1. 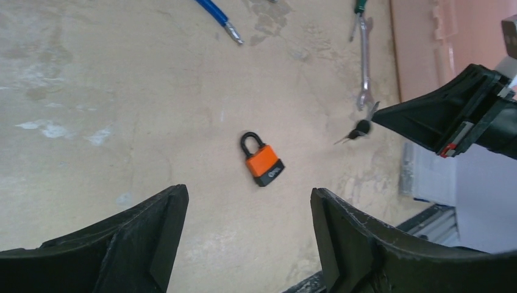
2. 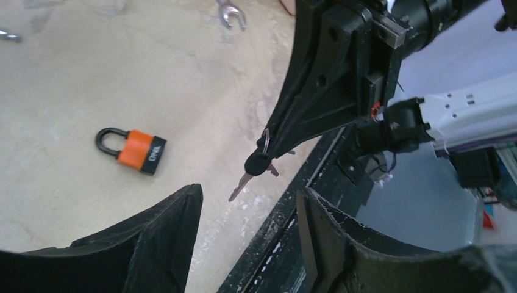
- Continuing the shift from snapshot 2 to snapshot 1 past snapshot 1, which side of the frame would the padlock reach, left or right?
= right
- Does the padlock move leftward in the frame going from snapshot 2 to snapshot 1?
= no
